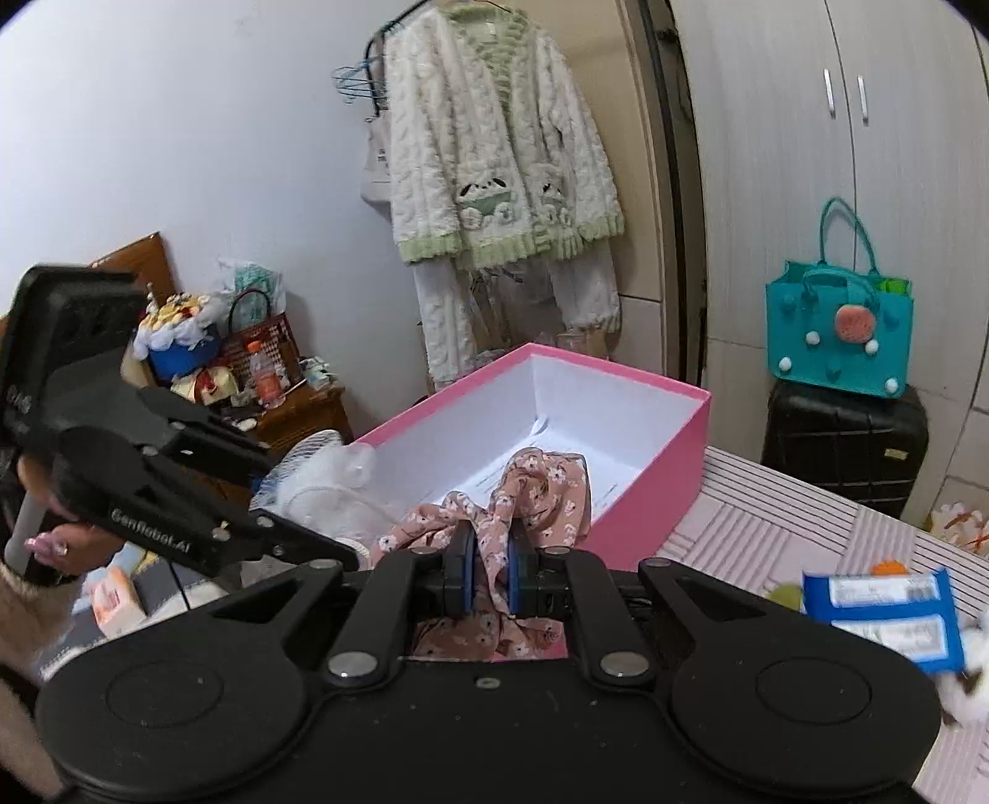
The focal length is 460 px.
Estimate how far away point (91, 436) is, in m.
0.140
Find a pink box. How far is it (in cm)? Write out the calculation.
Location: (636, 425)
Edge pixels: (410, 408), (699, 489)
Apparent size = √((699 − 410)² + (489 − 408)²) = 300 px
True size ≈ 26.6 cm
Distance = focal length × true size / apparent size = 460 × 26.6 / 300 = 40.8 cm
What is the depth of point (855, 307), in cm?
57.9
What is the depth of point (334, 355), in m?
1.495
